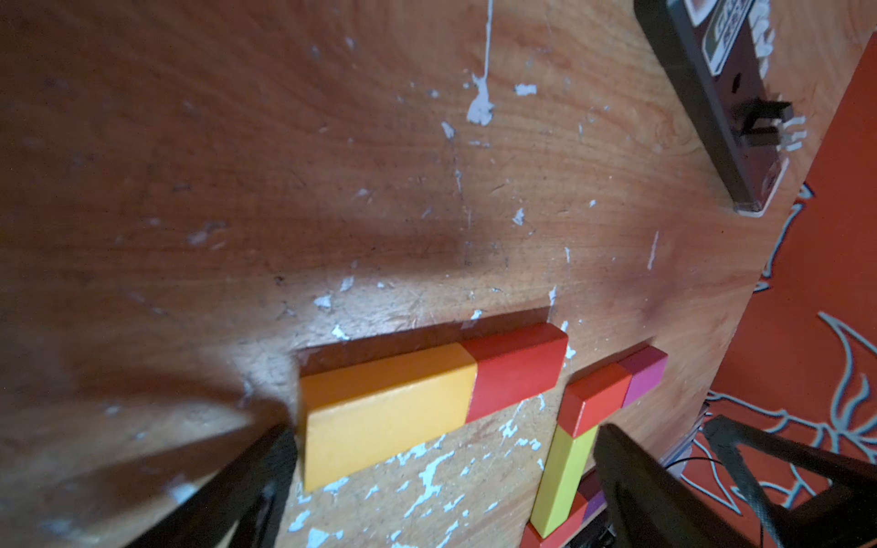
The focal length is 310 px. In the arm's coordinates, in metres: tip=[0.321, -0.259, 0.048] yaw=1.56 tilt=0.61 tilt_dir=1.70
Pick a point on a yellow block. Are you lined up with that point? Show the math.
Yellow block: pixel (376, 408)
Spot straight below the gripper: (420, 408)
Gap right in the picture ≈ -0.016 m
Gap up in the picture ≈ 0.009 m
Picture right, in the arm's axes = (cos(yaw), sin(yaw)) = (cos(1.56), sin(1.56)) = (0.011, 1.000)
Picture up, in the arm's axes = (-sin(yaw), cos(yaw)) = (-1.000, 0.011)
Move = gap right × picture right + gap up × picture up = -0.016 × (0.011, 1.000) + 0.009 × (-1.000, 0.011) = (-0.009, -0.016) m
Goal = tip + move = (0.321, -0.259) + (-0.009, -0.016) = (0.312, -0.275) m
Length of the move = √((-0.009)² + (-0.016)²) = 0.018 m
Lined up (within 0.02 m)? 0.018 < 0.02, so yes
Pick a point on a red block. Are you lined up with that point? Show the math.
Red block: pixel (519, 358)
Spot straight below the gripper: (420, 408)
Gap right in the picture ≈ 0.049 m
Gap up in the picture ≈ -0.002 m
Picture right, in the arm's axes = (cos(yaw), sin(yaw)) = (cos(1.56), sin(1.56)) = (0.011, 1.000)
Picture up, in the arm's axes = (-sin(yaw), cos(yaw)) = (-1.000, 0.011)
Move = gap right × picture right + gap up × picture up = 0.049 × (0.011, 1.000) + (-0.002) × (-1.000, 0.011) = (0.003, 0.049) m
Goal = tip + move = (0.321, -0.259) + (0.003, 0.049) = (0.324, -0.210) m
Length of the move = √(0.003² + 0.049²) = 0.049 m
Lined up (within 0.02 m)? 0.049 ≥ 0.02, so no
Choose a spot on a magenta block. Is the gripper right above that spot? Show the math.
Magenta block: pixel (647, 364)
Spot straight below the gripper: (420, 408)
Gap right in the picture ≈ 0.199 m
Gap up in the picture ≈ -0.074 m (as if seen from straight overhead; perspective puts the point's pixel above the landing spot)
Picture right, in the arm's axes = (cos(yaw), sin(yaw)) = (cos(1.56), sin(1.56)) = (0.011, 1.000)
Picture up, in the arm's axes = (-sin(yaw), cos(yaw)) = (-1.000, 0.011)
Move = gap right × picture right + gap up × picture up = 0.199 × (0.011, 1.000) + (-0.074) × (-1.000, 0.011) = (0.076, 0.198) m
Goal = tip + move = (0.321, -0.259) + (0.076, 0.198) = (0.397, -0.061) m
Length of the move = √(0.076² + 0.198²) = 0.212 m
Lined up (within 0.02 m)? 0.212 ≥ 0.02, so no
